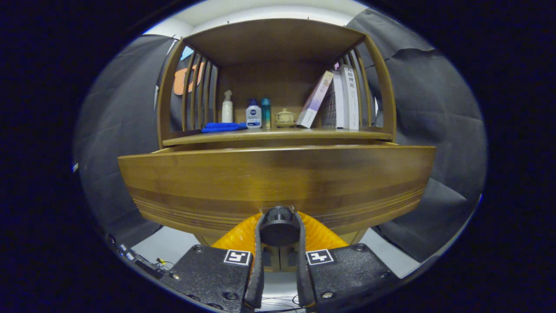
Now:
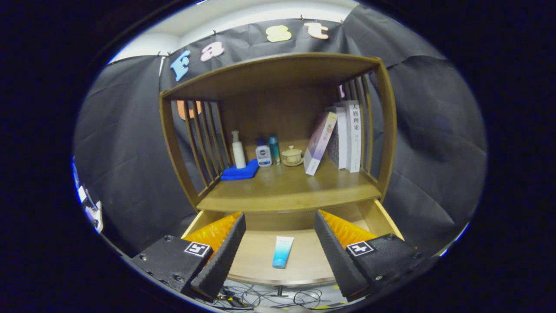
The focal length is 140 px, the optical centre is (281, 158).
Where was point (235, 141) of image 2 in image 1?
[226, 100]
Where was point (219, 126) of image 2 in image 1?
[213, 88]
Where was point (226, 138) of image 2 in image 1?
[218, 103]
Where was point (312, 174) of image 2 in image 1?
[307, 126]
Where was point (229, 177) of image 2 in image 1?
[211, 129]
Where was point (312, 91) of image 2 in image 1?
[309, 67]
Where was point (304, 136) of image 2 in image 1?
[299, 103]
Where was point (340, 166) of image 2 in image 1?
[338, 124]
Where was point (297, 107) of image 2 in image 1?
[293, 77]
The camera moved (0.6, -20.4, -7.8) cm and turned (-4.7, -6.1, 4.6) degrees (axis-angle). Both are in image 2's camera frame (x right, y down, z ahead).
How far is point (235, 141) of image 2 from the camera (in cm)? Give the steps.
Same point in image 1: (226, 100)
Lens distortion: too large to triangulate
Estimated depth: about 56.8 cm
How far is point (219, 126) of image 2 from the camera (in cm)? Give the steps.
Same point in image 1: (213, 88)
Lens distortion: too large to triangulate
Estimated depth: about 55.2 cm
